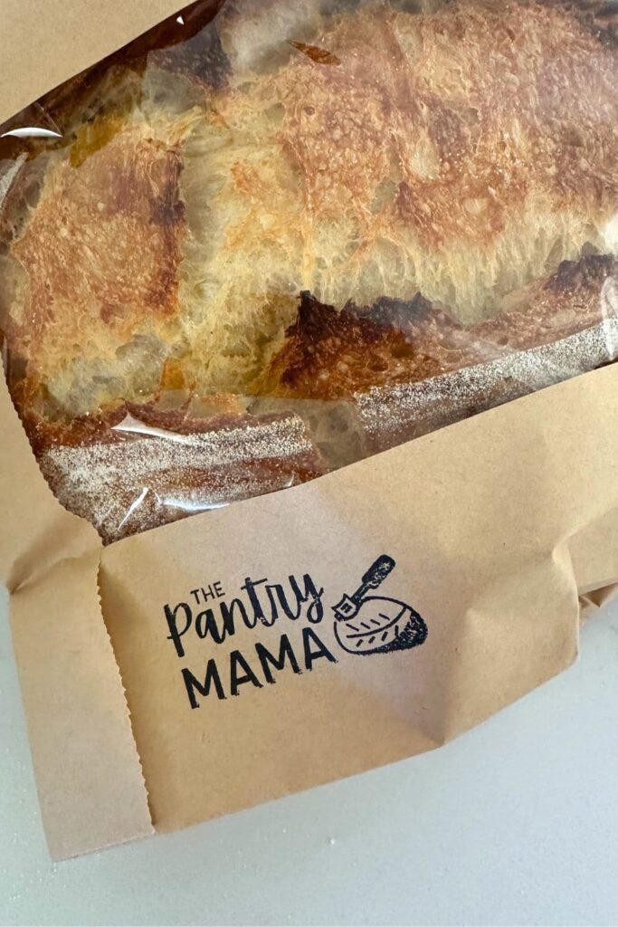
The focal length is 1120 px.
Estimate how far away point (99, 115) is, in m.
0.33
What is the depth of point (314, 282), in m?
0.33
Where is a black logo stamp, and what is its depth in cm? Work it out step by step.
Pixel: (376, 617)
Edges: (359, 585), (394, 650)
Size in the image = √((394 - 359)² + (650 - 585)²) = 74 px
Physical size ≈ 2.2 cm
Distance = focal length × physical size / size in the image = 1120 × 2.2 / 74 = 33.3 cm
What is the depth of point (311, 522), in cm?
33.6
